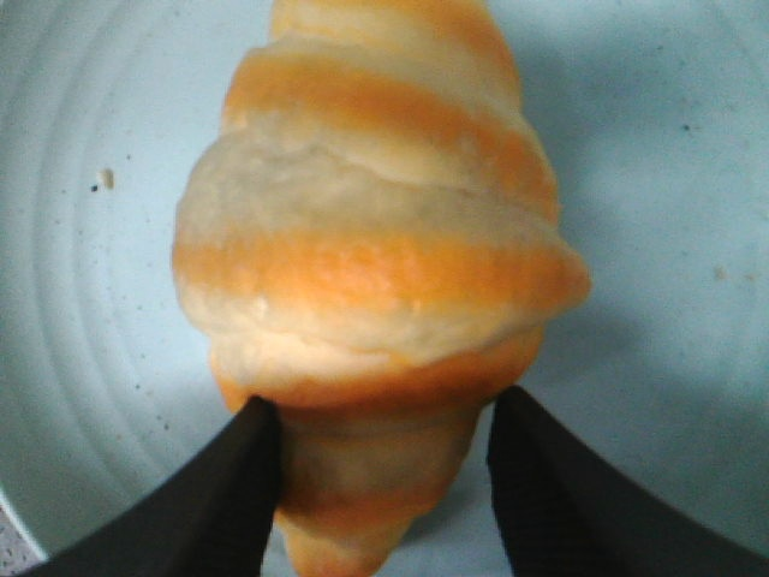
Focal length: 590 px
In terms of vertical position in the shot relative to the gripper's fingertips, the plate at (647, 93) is further up.
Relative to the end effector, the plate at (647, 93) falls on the right.
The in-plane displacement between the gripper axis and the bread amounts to 0.3 cm to the left and 4.0 cm up.
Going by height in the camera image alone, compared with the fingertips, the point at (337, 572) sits lower.
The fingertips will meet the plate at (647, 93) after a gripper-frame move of 6.3 cm to the right, 6.2 cm up and 5.1 cm forward.
